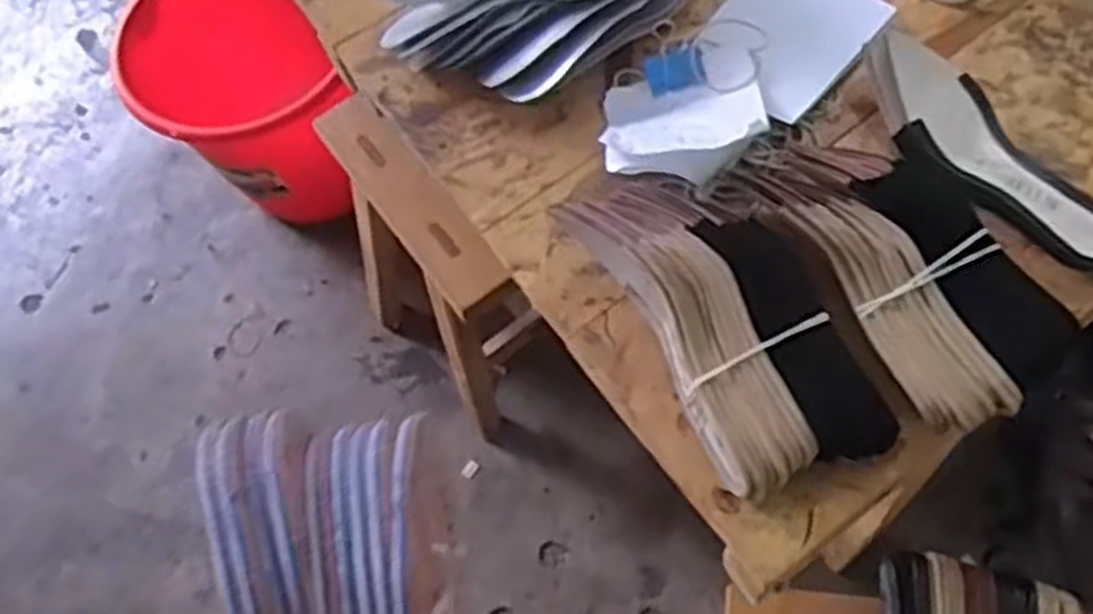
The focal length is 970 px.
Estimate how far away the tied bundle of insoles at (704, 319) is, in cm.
69.8
